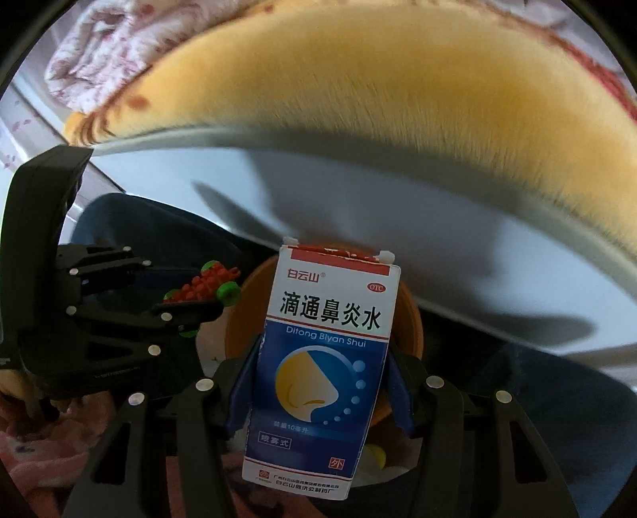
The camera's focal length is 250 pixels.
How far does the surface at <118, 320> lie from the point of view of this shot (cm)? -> 9.3
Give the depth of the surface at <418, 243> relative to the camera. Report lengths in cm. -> 24.7
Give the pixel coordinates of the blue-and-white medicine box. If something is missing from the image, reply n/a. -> <323, 359>
